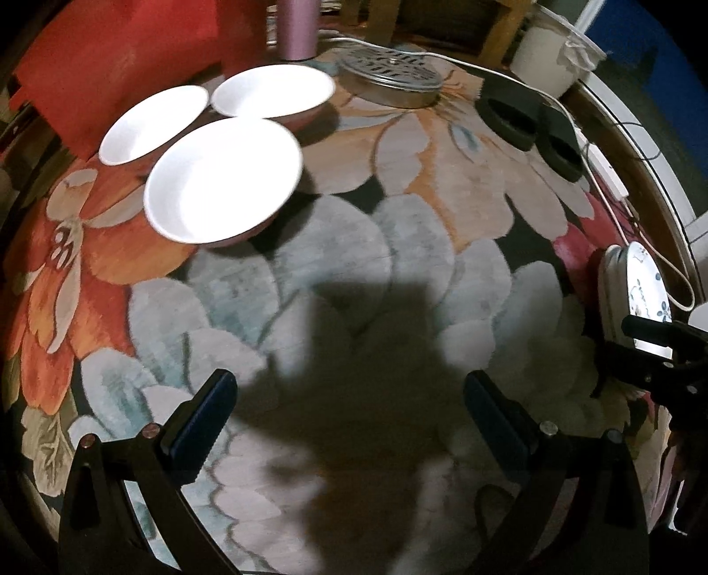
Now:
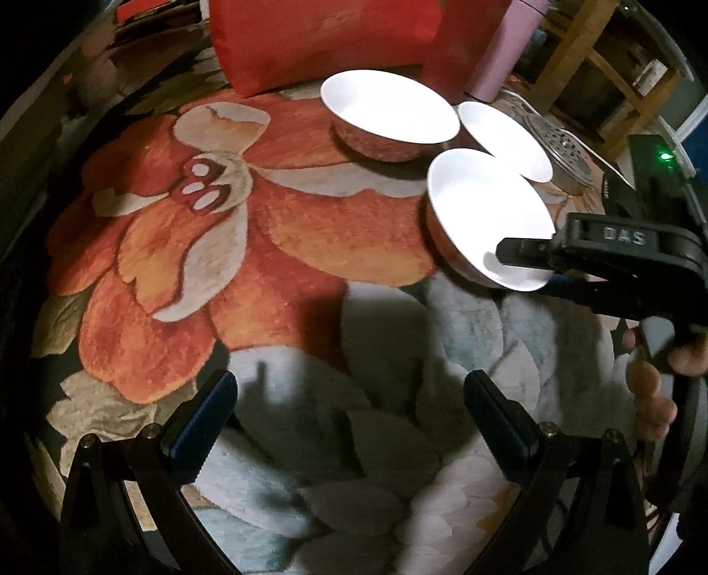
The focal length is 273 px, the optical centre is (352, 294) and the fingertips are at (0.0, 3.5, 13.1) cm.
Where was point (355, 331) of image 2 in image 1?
[138, 323]
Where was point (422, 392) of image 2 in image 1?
[192, 361]
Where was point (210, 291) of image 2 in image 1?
[67, 323]
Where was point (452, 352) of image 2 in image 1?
[215, 319]
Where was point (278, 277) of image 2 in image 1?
[96, 299]
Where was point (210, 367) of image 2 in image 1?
[75, 376]
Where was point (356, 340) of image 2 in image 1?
[140, 330]
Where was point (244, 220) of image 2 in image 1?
[79, 265]
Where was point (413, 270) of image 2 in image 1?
[177, 256]
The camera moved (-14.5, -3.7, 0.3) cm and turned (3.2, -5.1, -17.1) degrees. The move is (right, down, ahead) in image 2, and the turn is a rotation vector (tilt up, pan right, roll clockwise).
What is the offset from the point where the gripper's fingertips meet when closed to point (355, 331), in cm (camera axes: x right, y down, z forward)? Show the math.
In image 1: (138, 323)
Lens distortion: too large to triangulate
Estimated depth ≈ 16.3 cm
Right of the camera = (x - centre x) * depth / focal length = (355 - 352) * 16.3 / 273 = 0.2 cm
Down from the camera = (y - centre y) * depth / focal length = (331 - 294) * 16.3 / 273 = 2.2 cm
Offset = (right, down, depth) - fingertips = (0.2, 2.2, 16.3) - (0.0, 3.5, 13.1) = (0.2, -1.3, 3.2) cm
Between the fingers? no
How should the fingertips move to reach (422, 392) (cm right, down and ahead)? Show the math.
In image 1: (192, 361)
Lens distortion: too large to triangulate
Estimated depth ≈ 15.7 cm
Right of the camera ≈ 4.3 cm
Down from the camera ≈ 6.0 cm
Offset = (right, down, depth) - fingertips = (4.3, 6.0, 15.7) - (0.0, 3.5, 13.1) = (4.3, 2.5, 2.6) cm
Between the fingers? no
